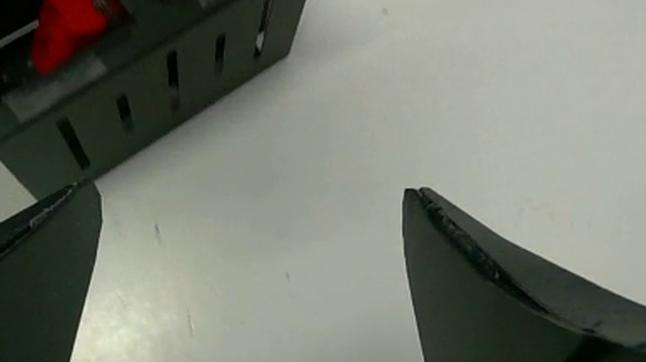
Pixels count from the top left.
### Moving the gripper 310 mm ahead, are its fingertips carried past the red lego near (x=69, y=24)? (yes/no)
yes

### Tell me which way the red lego near (x=69, y=24) should move sideways to be centred in the frame.
right

### Would moving the gripper ahead by 220 mm carry its fingertips past the black container near (x=102, y=40)? (yes/no)
yes

### Say right or left: where is the black container near (x=102, y=40) relative to the gripper jaws in the photo?
left

